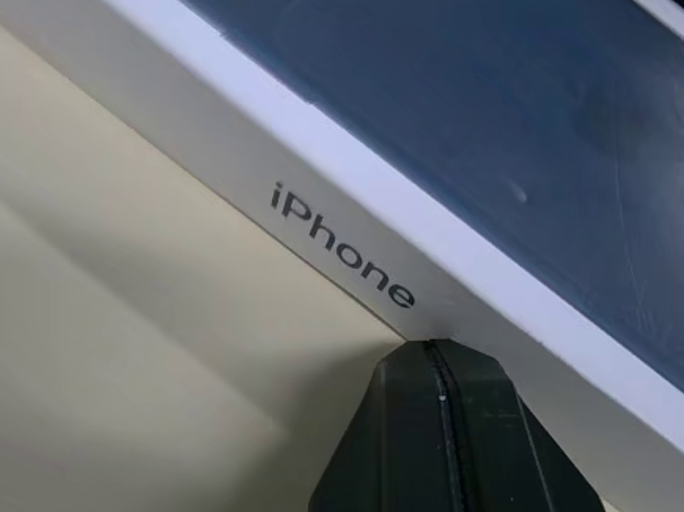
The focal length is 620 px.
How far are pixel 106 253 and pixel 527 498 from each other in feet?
0.234

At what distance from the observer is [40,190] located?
0.101 meters

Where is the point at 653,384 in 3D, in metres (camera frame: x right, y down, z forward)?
(0.042, 0.017, 0.080)

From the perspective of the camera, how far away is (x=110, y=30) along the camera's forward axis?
92mm

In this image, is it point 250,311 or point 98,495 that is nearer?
point 98,495

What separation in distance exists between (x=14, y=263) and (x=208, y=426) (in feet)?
0.121

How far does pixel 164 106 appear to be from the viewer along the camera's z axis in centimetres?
9.6

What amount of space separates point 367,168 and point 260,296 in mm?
30

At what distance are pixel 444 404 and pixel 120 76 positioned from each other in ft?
0.226

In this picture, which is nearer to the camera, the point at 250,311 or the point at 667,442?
the point at 667,442

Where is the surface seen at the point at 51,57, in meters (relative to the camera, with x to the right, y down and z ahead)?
(-0.048, -0.033, 0.107)

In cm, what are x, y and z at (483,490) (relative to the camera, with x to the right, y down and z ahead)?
(1.4, 2.3, 5.9)

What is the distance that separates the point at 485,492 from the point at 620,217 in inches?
2.13

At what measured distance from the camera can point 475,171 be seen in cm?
9.1

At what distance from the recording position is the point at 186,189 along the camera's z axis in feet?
0.342

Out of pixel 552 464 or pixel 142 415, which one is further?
pixel 142 415

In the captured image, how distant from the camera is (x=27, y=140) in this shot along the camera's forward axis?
0.105m

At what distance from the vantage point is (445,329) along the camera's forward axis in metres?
0.090

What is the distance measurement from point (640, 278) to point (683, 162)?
3.0 cm

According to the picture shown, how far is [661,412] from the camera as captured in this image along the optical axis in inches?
3.06

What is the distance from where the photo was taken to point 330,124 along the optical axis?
88 millimetres
